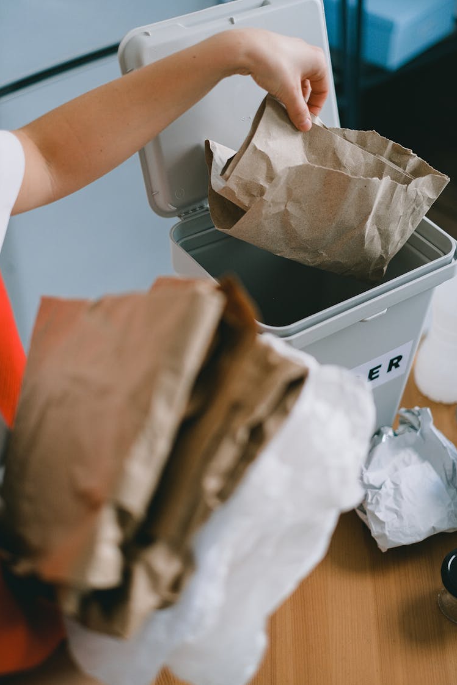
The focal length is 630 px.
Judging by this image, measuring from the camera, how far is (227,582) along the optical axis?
0.37m

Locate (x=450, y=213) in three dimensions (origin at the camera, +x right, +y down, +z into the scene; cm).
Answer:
(63, -36, 179)

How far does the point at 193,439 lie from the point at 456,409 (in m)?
0.90

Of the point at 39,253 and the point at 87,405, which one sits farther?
the point at 39,253

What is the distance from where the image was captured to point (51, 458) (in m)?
0.33

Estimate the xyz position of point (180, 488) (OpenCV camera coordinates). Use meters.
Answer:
(-0.02, 0.07, 0.32)

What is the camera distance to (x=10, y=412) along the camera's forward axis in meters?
0.59

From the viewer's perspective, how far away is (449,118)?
194cm

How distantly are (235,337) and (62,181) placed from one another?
42 centimetres

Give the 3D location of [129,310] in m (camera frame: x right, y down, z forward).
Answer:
(-0.05, -0.02, 0.34)

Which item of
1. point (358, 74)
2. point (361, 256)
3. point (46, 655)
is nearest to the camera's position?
point (46, 655)

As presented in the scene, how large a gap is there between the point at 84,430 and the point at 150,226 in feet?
3.72

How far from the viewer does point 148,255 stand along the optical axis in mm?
1454

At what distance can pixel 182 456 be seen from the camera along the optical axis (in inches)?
12.7

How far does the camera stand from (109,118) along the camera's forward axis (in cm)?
66

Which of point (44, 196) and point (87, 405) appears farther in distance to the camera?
point (44, 196)

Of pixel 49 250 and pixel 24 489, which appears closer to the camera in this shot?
pixel 24 489

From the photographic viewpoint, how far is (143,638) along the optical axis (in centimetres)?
36

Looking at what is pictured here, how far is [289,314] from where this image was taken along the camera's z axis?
104 cm

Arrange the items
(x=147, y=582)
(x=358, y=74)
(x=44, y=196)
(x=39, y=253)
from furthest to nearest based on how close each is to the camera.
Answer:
1. (x=358, y=74)
2. (x=39, y=253)
3. (x=44, y=196)
4. (x=147, y=582)

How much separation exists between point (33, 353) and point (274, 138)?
0.48 meters

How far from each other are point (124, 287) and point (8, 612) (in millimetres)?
1166

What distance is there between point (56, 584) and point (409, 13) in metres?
1.57
